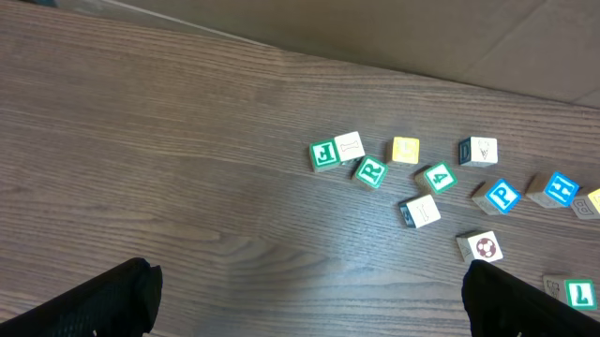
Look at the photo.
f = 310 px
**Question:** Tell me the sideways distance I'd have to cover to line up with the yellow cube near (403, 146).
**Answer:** Probably 12.0 cm right.

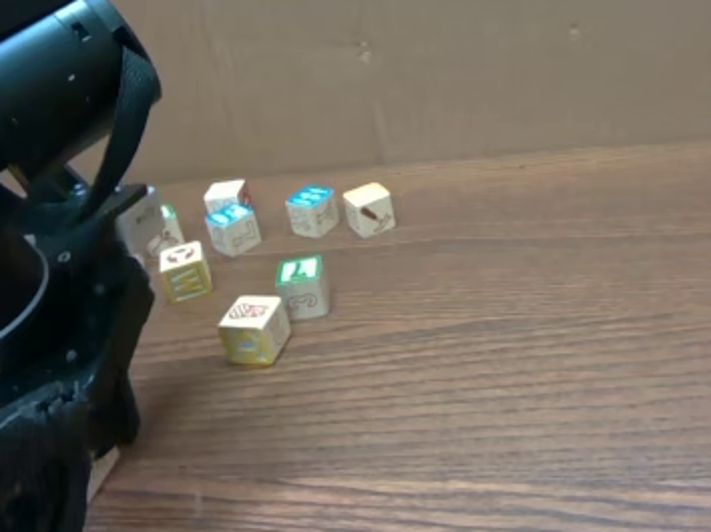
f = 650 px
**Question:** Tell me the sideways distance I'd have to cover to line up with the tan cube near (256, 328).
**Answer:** Probably 10.6 cm left.

